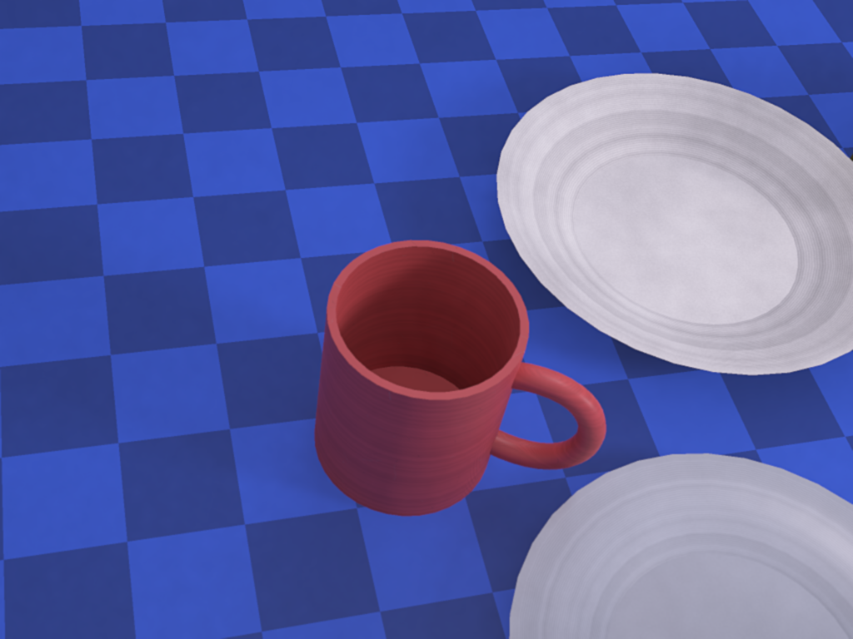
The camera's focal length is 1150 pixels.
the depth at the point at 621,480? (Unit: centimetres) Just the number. 43.4
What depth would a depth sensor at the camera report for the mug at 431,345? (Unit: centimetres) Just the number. 45.5
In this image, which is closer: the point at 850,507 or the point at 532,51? point at 850,507
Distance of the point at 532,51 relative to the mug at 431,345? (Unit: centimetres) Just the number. 23.0
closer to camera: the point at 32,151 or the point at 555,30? point at 32,151
